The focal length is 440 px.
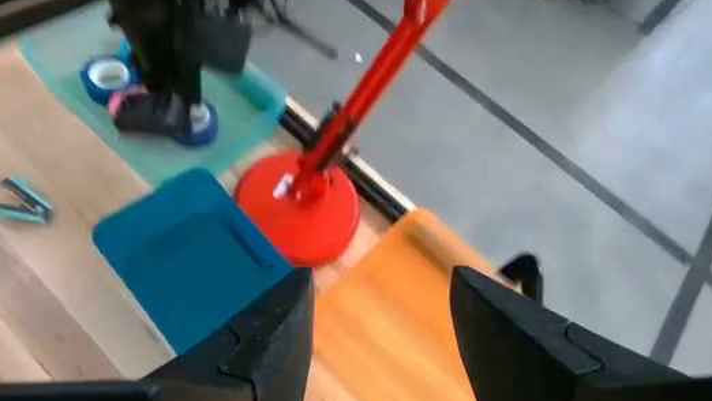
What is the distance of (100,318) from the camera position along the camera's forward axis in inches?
16.63

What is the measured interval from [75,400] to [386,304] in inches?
18.57

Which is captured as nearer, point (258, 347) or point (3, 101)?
point (258, 347)

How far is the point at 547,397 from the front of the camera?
65mm

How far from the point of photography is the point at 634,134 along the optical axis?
2.013m

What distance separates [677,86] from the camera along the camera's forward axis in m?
2.266

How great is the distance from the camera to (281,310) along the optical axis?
0.261 feet

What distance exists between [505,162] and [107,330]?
1619 mm

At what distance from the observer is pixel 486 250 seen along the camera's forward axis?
5.103ft

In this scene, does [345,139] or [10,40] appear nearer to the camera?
[345,139]

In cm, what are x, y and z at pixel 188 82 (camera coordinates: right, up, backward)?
(-17.3, 12.2, -45.6)

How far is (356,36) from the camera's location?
200.7 centimetres

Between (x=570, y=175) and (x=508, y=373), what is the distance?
1931 mm

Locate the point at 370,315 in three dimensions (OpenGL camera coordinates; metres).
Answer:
(0.016, -0.126, -0.482)

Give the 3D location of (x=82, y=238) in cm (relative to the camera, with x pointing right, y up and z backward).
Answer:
(-28.9, -3.9, -45.7)

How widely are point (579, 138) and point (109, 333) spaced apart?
1972 millimetres

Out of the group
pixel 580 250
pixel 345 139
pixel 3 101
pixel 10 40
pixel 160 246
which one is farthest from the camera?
pixel 580 250

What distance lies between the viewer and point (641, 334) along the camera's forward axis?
1.500 meters

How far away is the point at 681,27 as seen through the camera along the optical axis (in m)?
2.554

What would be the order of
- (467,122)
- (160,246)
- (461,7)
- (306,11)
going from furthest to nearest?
(461,7) > (306,11) > (467,122) > (160,246)

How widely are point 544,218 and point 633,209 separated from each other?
41.9 cm

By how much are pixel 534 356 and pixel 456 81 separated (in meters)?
2.009

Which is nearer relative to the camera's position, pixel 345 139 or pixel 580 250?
pixel 345 139
